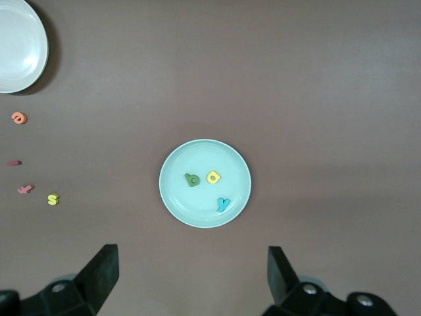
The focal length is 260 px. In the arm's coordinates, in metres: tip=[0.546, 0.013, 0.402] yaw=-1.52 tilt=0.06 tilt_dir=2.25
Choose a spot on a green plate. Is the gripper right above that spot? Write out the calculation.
Green plate: pixel (204, 184)
Going straight down, the gripper lands at: (214, 159)
Error right in the image ≈ -0.021 m
Error up in the image ≈ -0.058 m
Image right, in the arm's axes = (cos(yaw), sin(yaw)) = (cos(-1.52), sin(-1.52)) = (0.051, -0.999)
Image up, in the arm's axes = (-sin(yaw), cos(yaw)) = (0.999, 0.051)
Move = error right × image right + error up × image up = -0.021 × (0.051, -0.999) + (-0.058) × (0.999, 0.051) = (-0.059, 0.018) m
New position = tip + move = (0.546, 0.013) + (-0.059, 0.018) = (0.487, 0.031) m
Length of the move = √((-0.059)² + 0.018²) = 0.062 m
Lined up (within 0.02 m)? 0.062 ≥ 0.02, so no
